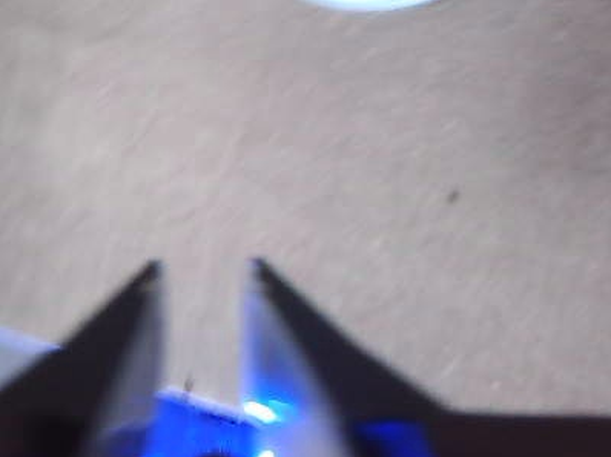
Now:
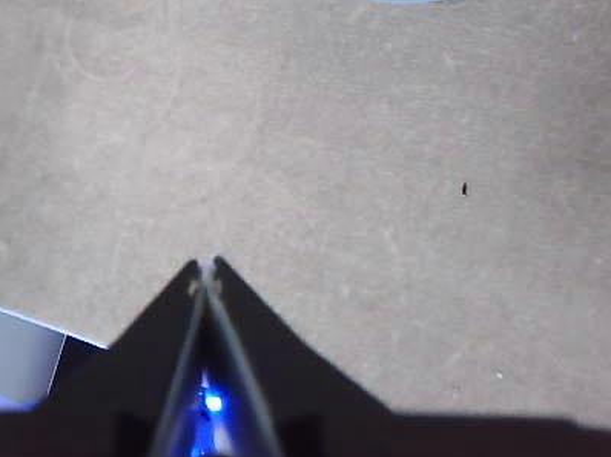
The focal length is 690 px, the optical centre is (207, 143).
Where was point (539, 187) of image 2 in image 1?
[529, 193]
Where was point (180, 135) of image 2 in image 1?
[162, 151]
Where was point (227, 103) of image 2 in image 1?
[208, 116]
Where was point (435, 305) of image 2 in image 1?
[427, 317]
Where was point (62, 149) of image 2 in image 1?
[42, 169]
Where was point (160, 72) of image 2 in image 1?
[138, 87]
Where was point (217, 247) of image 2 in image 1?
[206, 261]
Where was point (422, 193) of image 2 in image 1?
[410, 203]
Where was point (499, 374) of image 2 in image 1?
[496, 384]
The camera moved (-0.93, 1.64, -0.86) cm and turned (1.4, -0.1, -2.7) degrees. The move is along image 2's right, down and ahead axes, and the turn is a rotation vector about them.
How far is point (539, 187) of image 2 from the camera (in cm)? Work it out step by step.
Same point in image 1: (529, 193)
Lens distortion: small
With the camera's turn undone = (529, 193) rotated by (-1.4, 0.1, 2.7) degrees = (528, 225)
Disparity in y = 225 - 187 = 38 px
Pixels from centre = 225 - 143 = 82 px
Depth = (focal length * move down - pixels from centre * move ahead) / disparity = (690 * 1.64 - 82 * (-0.86)) / 38 = (1131.6 - (-70.52)) / 38 = 1202.12 / 38 = 31.6 cm
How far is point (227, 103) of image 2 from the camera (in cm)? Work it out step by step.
Same point in image 1: (208, 116)
Lens distortion: small
With the camera's turn undone = (208, 116) rotated by (-1.4, 0.1, 2.7) degrees = (210, 133)
Disparity in y = 133 - 103 = 30 px
Pixels from centre = 133 - 143 = -10 px
Depth = (focal length * move down - pixels from centre * move ahead) / disparity = (690 * 1.64 - (-10) * (-0.86)) / 30 = (1131.6 - 8.6) / 30 = 1123 / 30 = 37.4 cm
